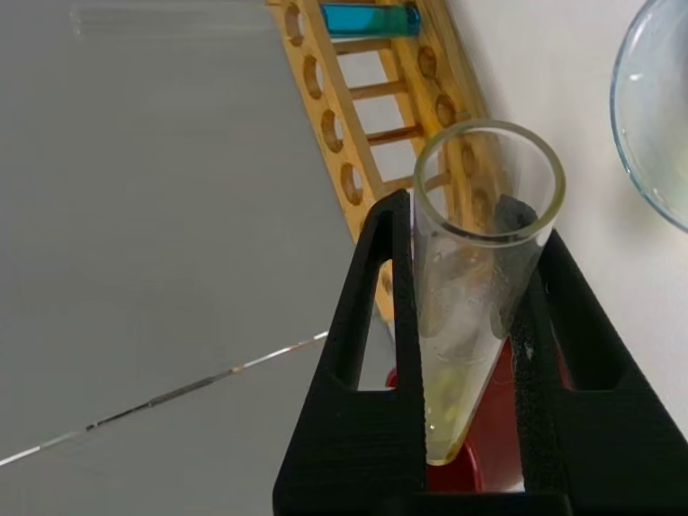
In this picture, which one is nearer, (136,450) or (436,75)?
(436,75)

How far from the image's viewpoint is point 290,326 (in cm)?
48.0

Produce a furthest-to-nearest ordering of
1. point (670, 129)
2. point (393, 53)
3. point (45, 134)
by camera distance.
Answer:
point (45, 134) → point (393, 53) → point (670, 129)

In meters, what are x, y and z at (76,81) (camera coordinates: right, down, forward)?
(-0.197, -0.132, 0.449)

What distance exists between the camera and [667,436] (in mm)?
70

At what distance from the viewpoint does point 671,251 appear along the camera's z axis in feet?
0.77

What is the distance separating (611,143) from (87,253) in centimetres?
35.6

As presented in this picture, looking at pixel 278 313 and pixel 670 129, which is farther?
pixel 278 313

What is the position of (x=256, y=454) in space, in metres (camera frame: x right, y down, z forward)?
(-0.064, 0.148, 0.454)

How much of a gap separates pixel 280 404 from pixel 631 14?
0.37m

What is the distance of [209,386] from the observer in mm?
449

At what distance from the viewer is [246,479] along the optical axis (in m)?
0.45

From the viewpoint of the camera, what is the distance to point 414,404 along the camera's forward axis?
80mm

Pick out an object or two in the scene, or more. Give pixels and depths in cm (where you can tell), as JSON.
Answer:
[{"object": "tube", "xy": [468, 292]}, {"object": "container", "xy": [652, 157], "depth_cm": 22.4}]

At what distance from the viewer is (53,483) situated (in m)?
0.40

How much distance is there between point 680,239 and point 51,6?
45.9cm

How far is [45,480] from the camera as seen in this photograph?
0.40 meters

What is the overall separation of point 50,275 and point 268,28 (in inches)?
10.66
